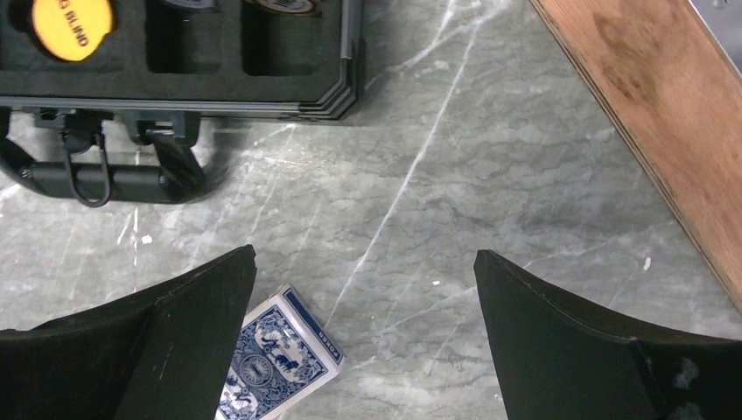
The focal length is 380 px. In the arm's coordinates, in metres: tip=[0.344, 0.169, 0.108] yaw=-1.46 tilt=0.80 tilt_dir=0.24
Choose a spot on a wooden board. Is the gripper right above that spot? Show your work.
Wooden board: at (645, 52)
Going straight down, the gripper lands at: (389, 225)
Error right in the image ~ 0.144 m
Error up in the image ~ 0.100 m
Image right, in the arm's axes = (cos(yaw), sin(yaw)) = (cos(-1.46), sin(-1.46)) = (0.111, -0.994)
Image up, in the arm's axes = (-sin(yaw), cos(yaw)) = (0.994, 0.111)
Move = error right * image right + error up * image up = 0.144 * (0.111, -0.994) + 0.100 * (0.994, 0.111) = (0.115, -0.132) m
New position = tip + move = (0.344, 0.169) + (0.115, -0.132) = (0.459, 0.037) m
Length of the move = sqrt(0.115**2 + (-0.132)**2) = 0.175 m
Lined up (within 0.02 m)? 0.175 >= 0.02, so no
